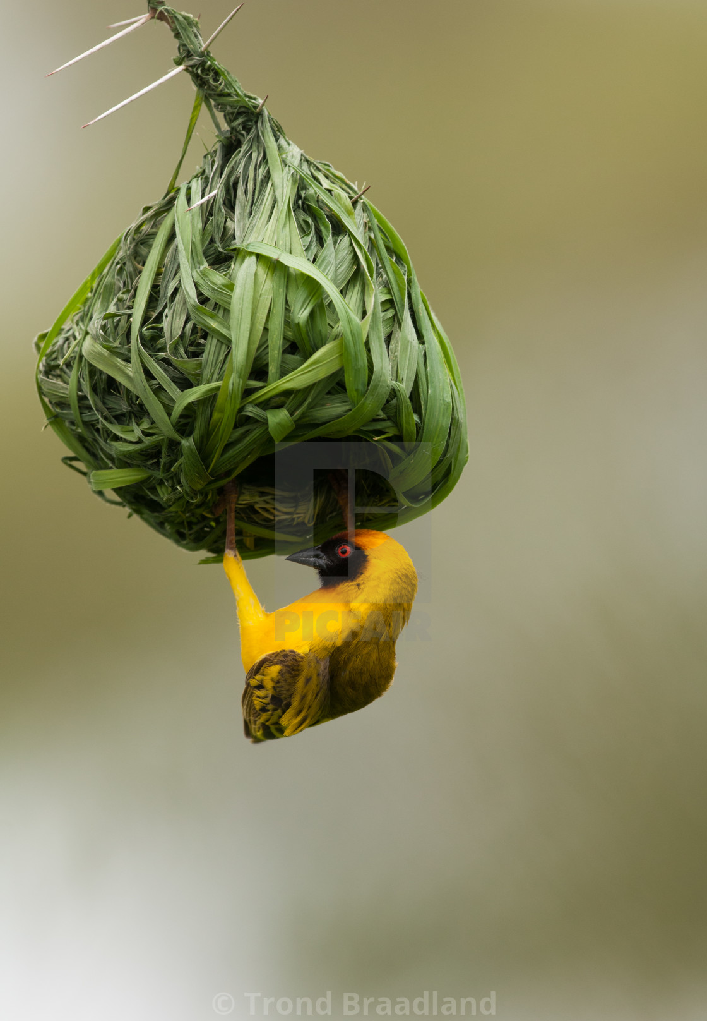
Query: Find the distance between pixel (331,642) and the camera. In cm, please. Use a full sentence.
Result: Pixel (331,642) appears at a camera distance of 29.4 centimeters.
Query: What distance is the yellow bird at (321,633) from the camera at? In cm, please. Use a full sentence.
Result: The camera is separated from the yellow bird at (321,633) by 29.4 centimeters.
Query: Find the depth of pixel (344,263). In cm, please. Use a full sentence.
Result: Pixel (344,263) appears at a camera distance of 28.1 centimeters.
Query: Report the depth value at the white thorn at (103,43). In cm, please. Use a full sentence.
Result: The white thorn at (103,43) appears at a camera distance of 25.8 centimeters.
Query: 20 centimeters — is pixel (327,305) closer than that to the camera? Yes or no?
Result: No.
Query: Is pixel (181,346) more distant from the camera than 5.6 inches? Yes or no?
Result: Yes.
